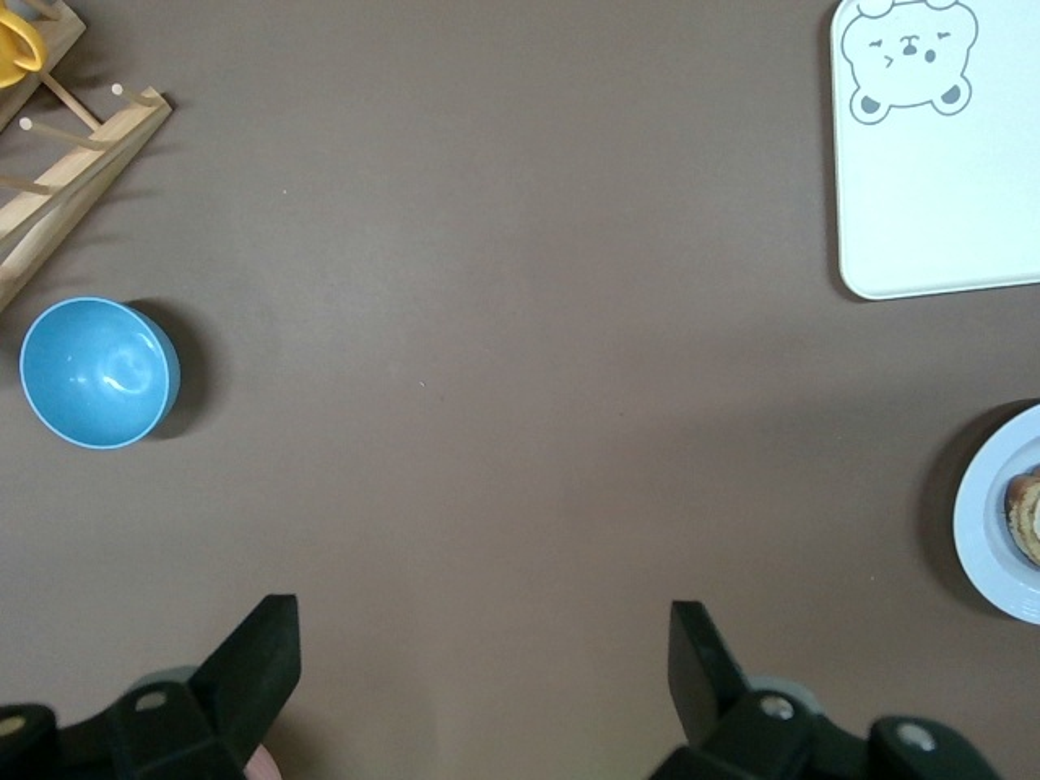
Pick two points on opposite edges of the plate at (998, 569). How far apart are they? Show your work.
Actual size ~ 16.5 cm
Edge pixels: (996, 431), (996, 605)
Size in the image = 605 - 431 = 174 px
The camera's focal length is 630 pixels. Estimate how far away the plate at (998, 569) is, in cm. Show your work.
Distance = focal length * actual size / size in the image = 630 * 16.5 / 174 = 59.7 cm
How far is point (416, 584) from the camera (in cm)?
62.1
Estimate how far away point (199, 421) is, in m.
0.604
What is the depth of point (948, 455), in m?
0.596
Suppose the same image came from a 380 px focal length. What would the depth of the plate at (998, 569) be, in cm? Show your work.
Distance = focal length * actual size / size in the image = 380 * 16.5 / 174 = 36.0 cm
